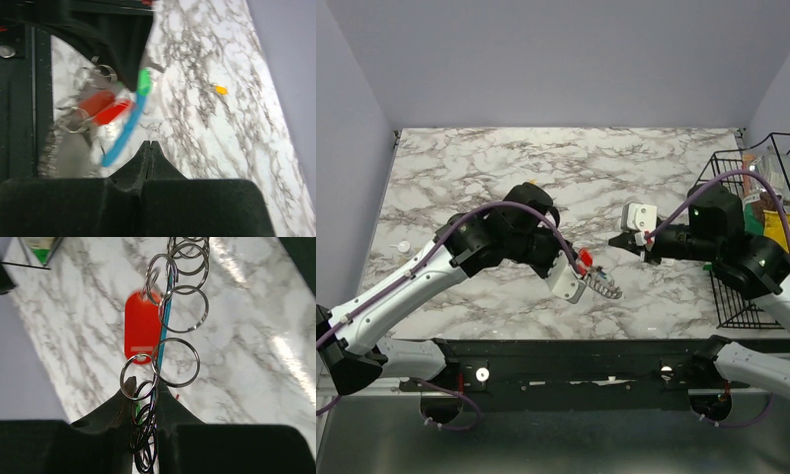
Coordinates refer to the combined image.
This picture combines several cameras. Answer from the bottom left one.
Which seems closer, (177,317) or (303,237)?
(303,237)

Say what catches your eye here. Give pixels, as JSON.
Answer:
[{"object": "red key", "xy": [141, 327]}, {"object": "keyring", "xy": [177, 310]}]

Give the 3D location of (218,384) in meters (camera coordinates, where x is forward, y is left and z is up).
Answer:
(0.389, -0.106, -0.051)

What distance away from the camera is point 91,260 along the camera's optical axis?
1.609ft

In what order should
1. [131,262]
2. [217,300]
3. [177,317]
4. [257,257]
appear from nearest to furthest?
[257,257] < [217,300] < [177,317] < [131,262]

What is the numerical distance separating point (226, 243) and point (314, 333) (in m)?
0.18

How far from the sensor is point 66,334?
610 mm

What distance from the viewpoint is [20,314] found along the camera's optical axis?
731 millimetres

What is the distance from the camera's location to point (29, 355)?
71.6 cm

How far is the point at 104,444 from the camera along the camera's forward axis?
52mm

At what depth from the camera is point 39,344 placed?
708mm

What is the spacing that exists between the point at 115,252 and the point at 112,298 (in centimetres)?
9.5

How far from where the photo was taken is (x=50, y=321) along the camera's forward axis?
0.64m

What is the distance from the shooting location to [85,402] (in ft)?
2.07

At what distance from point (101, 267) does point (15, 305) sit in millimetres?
448

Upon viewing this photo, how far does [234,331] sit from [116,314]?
258 millimetres

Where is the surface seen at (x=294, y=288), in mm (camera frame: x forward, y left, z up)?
(295, -184, 90)

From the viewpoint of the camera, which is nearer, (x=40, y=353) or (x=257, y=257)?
(x=257, y=257)
